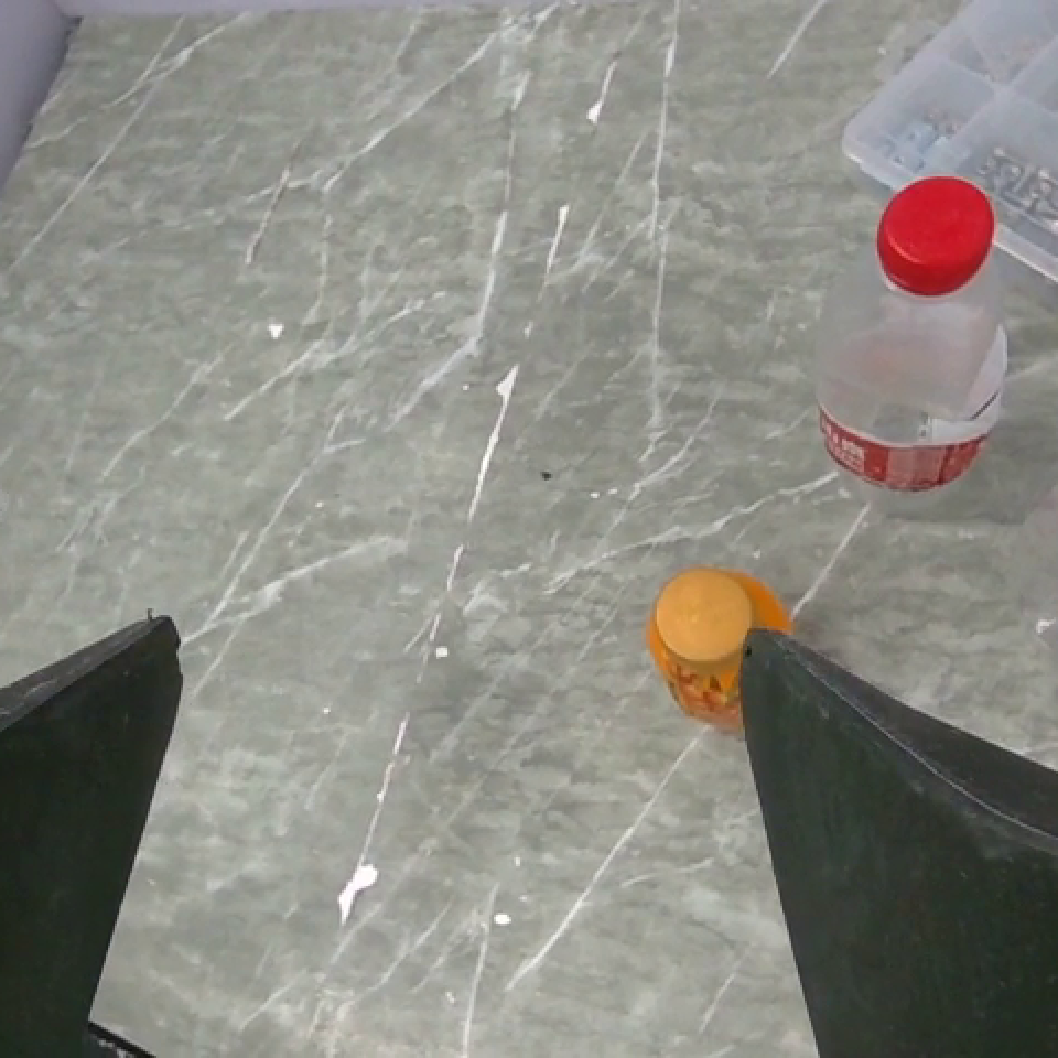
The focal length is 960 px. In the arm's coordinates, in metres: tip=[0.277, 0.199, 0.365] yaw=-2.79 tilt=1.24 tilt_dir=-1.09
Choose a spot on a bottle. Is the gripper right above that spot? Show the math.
Bottle: pixel (911, 331)
Going straight down, the gripper lands at: (747, 800)
Gap right in the image ≈ 0.090 m
Gap up in the image ≈ 0.138 m
Image right, in the arm's axes = (cos(yaw), sin(yaw)) = (cos(-2.79), sin(-2.79)) = (-0.939, -0.344)
Image up, in the arm's axes = (-sin(yaw), cos(yaw)) = (0.344, -0.939)
Move = gap right * image right + gap up * image up = 0.090 * (-0.939, -0.344) + 0.138 * (0.344, -0.939) = (-0.037, -0.161) m
New position = tip + move = (0.277, 0.199) + (-0.037, -0.161) = (0.240, 0.038) m
Length of the move = sqrt((-0.037)^2 + (-0.161)^2) = 0.165 m
Lined up (within 0.02 m)? 0.165 >= 0.02, so no
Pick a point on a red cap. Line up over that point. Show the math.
Red cap: pixel (937, 225)
Going straight down, the gripper lands at: (747, 800)
Gap right in the image ≈ 0.097 m
Gap up in the image ≈ 0.145 m
Image right, in the arm's axes = (cos(yaw), sin(yaw)) = (cos(-2.79), sin(-2.79)) = (-0.939, -0.344)
Image up, in the arm's axes = (-sin(yaw), cos(yaw)) = (0.344, -0.939)
Move = gap right * image right + gap up * image up = 0.097 * (-0.939, -0.344) + 0.145 * (0.344, -0.939) = (-0.041, -0.170) m
New position = tip + move = (0.277, 0.199) + (-0.041, -0.170) = (0.236, 0.029) m
Length of the move = sqrt((-0.041)^2 + (-0.170)^2) = 0.175 m
Lined up before the move (within 0.02 m)? 0.175 >= 0.02, so no
